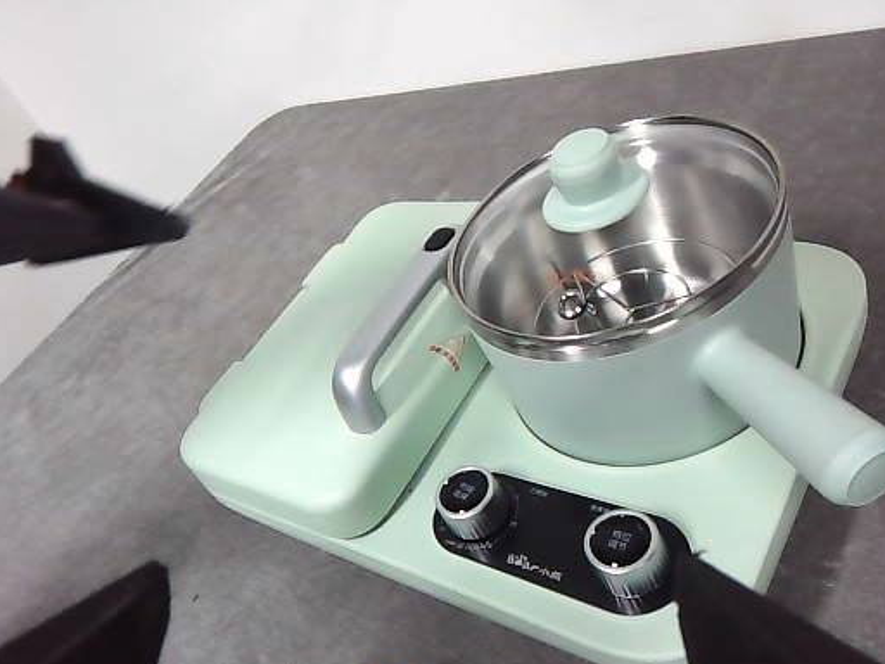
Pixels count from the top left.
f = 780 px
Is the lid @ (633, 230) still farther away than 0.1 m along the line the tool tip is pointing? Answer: Yep
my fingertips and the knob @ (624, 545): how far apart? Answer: Approx. 23.8 cm
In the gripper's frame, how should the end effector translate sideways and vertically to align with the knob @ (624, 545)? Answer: 8.8 cm right and 11.2 cm down
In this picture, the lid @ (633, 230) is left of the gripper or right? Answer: Right
